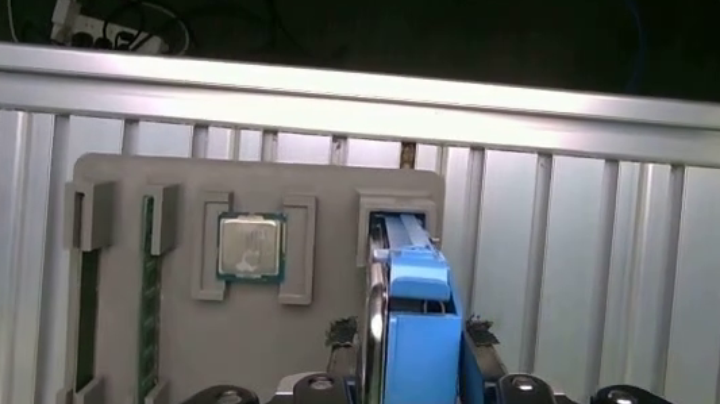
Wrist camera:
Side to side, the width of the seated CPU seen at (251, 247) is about 0.036 meters.
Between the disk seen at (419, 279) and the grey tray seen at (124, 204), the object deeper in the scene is the grey tray.
